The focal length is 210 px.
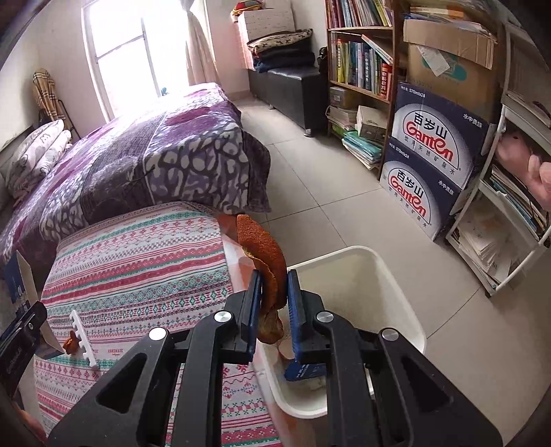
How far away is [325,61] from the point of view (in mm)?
843

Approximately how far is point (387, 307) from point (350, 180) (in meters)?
0.683

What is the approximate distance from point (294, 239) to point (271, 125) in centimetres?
102.6

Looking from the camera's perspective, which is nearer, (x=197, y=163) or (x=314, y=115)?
(x=197, y=163)

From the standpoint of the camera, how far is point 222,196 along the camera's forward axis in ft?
1.706

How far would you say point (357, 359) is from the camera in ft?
0.168

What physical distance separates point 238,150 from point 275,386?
1.667ft

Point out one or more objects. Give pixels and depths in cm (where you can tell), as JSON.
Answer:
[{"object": "white rack", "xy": [509, 213]}, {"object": "white bin", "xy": [389, 303], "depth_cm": 29.2}, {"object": "bookshelf", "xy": [362, 62], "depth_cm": 68.1}, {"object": "orange peel", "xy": [263, 250], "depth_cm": 11.6}]

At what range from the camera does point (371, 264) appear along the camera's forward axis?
1.069ft

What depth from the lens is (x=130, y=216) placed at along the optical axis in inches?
17.65

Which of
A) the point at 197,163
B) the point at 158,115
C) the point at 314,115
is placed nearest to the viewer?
the point at 197,163

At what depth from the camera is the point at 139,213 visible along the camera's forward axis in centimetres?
45.5

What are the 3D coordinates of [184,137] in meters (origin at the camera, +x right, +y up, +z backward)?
(-0.251, 0.242, -0.513)

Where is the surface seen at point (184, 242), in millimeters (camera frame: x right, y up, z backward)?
(-171, -34, -374)

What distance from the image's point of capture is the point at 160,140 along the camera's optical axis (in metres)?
0.539

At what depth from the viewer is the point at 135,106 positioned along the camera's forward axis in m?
1.824

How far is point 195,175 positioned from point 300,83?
81.2 cm
